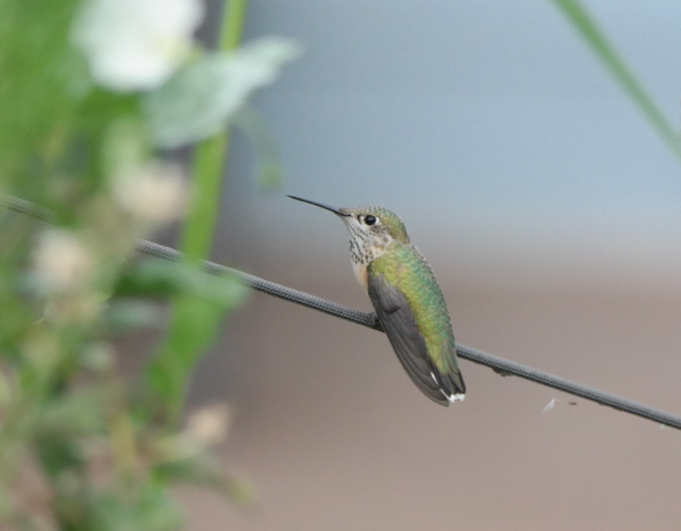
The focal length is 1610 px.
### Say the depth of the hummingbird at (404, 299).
about 0.443 meters

